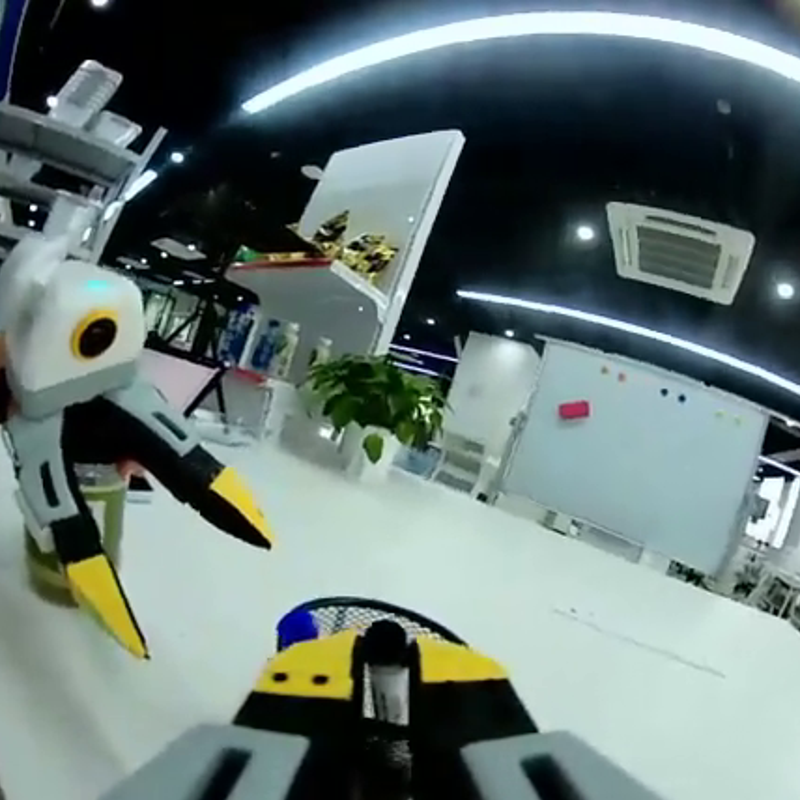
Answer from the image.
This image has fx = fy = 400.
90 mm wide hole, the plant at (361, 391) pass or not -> Nope
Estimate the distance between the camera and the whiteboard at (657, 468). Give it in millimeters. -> Around 1103 mm
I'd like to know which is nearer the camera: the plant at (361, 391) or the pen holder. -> The pen holder
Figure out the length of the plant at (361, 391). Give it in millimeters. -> Around 376 mm
